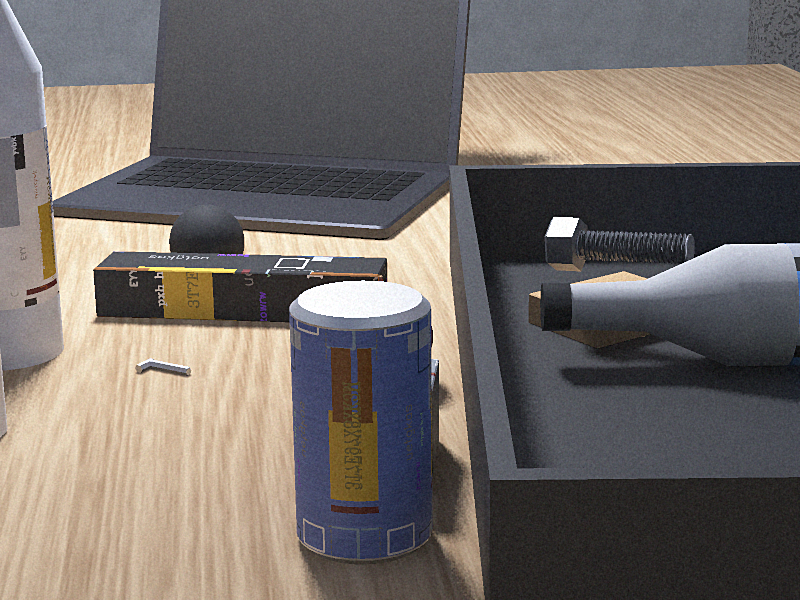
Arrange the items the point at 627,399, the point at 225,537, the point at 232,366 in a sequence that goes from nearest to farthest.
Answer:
the point at 225,537
the point at 627,399
the point at 232,366

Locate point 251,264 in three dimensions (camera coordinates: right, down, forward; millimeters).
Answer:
(-104, -25, 1109)

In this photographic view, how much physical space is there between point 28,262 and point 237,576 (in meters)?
0.34

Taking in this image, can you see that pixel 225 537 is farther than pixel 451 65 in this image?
No

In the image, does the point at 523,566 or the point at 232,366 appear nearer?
the point at 523,566

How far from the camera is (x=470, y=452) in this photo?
0.86 meters

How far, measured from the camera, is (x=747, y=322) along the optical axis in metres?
0.95

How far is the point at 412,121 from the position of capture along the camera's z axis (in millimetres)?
1499

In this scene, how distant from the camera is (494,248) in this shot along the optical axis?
123.2 cm

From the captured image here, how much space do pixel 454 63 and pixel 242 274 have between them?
0.47 metres

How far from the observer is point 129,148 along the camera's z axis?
167.0 cm

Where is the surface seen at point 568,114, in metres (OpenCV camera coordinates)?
(0.194, -0.214, 1.826)

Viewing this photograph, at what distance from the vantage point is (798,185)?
3.993 feet

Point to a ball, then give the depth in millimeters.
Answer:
(207,232), 1167 millimeters

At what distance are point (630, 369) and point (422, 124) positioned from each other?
561mm

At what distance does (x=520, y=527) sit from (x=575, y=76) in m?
1.49

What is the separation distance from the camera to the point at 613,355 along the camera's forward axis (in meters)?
1.01

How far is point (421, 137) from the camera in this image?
4.909 feet

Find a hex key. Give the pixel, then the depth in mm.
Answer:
[162,367], 1003 mm
